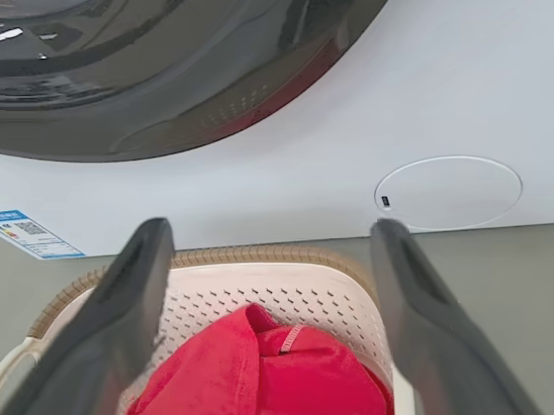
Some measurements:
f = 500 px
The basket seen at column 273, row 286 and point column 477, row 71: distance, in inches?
7.6 inches
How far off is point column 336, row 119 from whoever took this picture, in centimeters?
30.7 centimeters
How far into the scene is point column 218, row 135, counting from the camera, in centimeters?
27.8 centimeters
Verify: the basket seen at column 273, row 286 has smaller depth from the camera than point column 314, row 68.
No
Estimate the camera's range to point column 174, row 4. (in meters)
0.213 meters
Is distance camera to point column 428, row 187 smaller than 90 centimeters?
Yes
